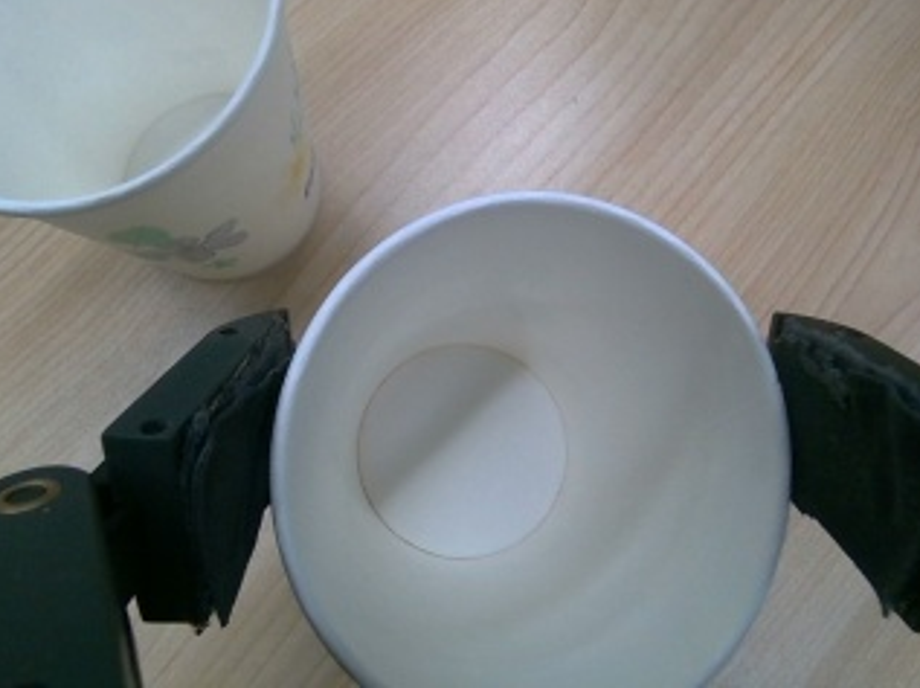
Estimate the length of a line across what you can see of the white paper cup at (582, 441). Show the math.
Actual size ≈ 6.9 cm
Edges: (274, 441), (785, 441)
Size in pixels = 785 - 274 = 511 px
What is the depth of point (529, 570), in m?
0.13
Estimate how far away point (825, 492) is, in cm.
8.3
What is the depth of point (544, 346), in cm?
14.7
